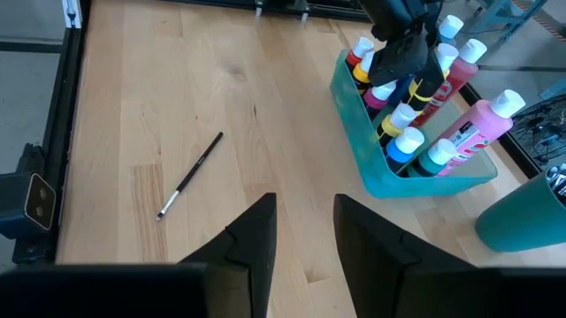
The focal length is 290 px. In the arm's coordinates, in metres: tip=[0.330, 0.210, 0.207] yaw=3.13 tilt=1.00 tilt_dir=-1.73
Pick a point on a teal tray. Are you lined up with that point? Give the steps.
Teal tray: pixel (386, 185)
Going straight down, the gripper lands at: (242, 303)
Gap right in the picture ≈ 0.172 m
Gap up in the picture ≈ 0.142 m
Picture right, in the arm's axes = (cos(yaw), sin(yaw)) = (cos(3.13), sin(3.13)) = (-1.000, 0.012)
Picture up, in the arm's axes = (-sin(yaw), cos(yaw)) = (-0.012, -1.000)
Move = gap right * picture right + gap up * picture up = 0.172 * (-1.000, 0.012) + 0.142 * (-0.012, -1.000) = (-0.174, -0.140) m
New position = tip + move = (0.330, 0.210) + (-0.174, -0.140) = (0.156, 0.070) m
Length of the move = sqrt((-0.174)^2 + (-0.140)^2) = 0.223 m
Lined up (within 0.02 m)? 0.223 >= 0.02, so no
